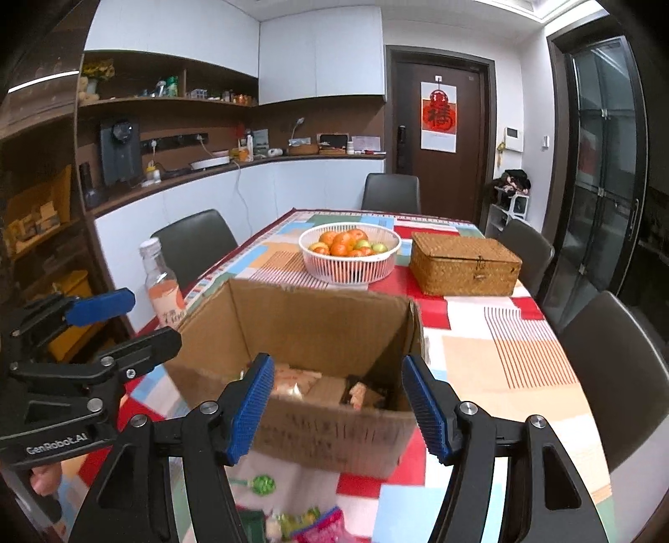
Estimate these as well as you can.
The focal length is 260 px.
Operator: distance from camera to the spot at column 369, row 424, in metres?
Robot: I'd say 0.155 metres.
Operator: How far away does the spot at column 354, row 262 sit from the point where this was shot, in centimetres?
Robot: Maybe 54.5 centimetres.
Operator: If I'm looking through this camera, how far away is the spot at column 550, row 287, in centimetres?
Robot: 146.4 centimetres from the camera.
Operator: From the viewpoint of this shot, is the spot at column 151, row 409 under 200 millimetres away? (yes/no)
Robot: No.
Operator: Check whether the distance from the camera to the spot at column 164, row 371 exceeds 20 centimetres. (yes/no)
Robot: Yes.
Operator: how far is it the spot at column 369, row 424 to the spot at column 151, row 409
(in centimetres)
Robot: Around 34.4 centimetres.
